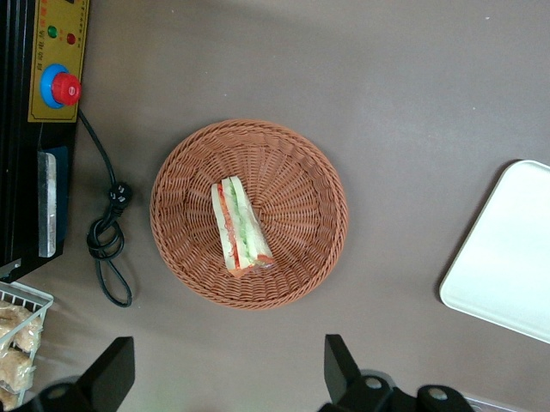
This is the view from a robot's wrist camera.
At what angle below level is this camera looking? ~76°
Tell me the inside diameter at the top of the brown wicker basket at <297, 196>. ~27.3cm
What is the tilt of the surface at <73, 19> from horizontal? ~88°
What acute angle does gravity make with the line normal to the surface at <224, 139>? ~58°
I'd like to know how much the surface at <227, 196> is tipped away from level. ~46°
